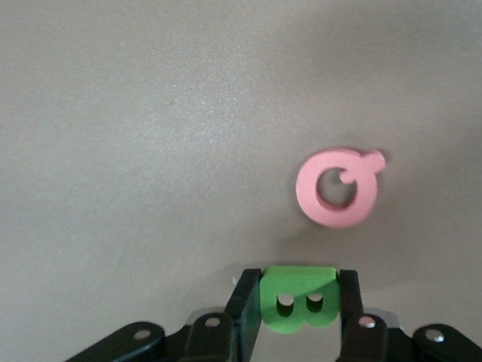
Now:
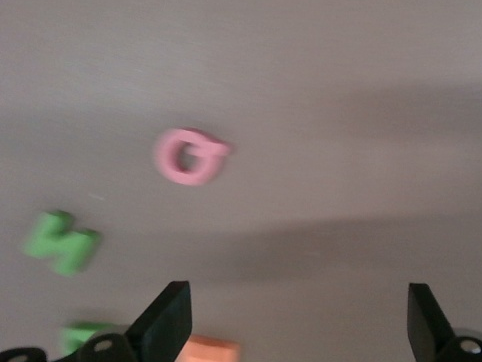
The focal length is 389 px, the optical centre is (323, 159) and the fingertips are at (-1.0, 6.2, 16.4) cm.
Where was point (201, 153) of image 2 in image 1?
[353, 176]
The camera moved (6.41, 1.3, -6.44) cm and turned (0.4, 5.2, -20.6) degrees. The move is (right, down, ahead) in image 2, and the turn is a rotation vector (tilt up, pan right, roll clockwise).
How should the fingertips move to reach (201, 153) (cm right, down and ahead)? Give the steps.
Same point in image 1: (353, 176)
Lens distortion: small
With the camera's turn undone = (353, 176) rotated by (-0.4, -5.2, 20.6) degrees = (310, 182)
Shift in x = 310 − 201 = 109 px
Pixels from centre = 310 − 323 = -13 px
Depth = (focal length × move right − pixels from centre × move ahead) ÷ shift = (389 × 6.41 − (-13) × (-6.44)) ÷ 109 = (2493.49 − 83.72) ÷ 109 = 2409.77 ÷ 109 = 22.1 cm
Right of the camera = (x − centre x) × depth ÷ focal length = (201 − 323) × 22.1 ÷ 389 = -6.9 cm
Down from the camera = (y − centre y) × depth ÷ focal length = (153 − 159) × 22.1 ÷ 389 = -0.3 cm
Offset = (right, down, depth) − fingertips = (-6.9, -0.3, 22.1) − (-1.0, 6.2, 16.4) = (-5.9, -6.5, 5.7) cm
Between the fingers? no
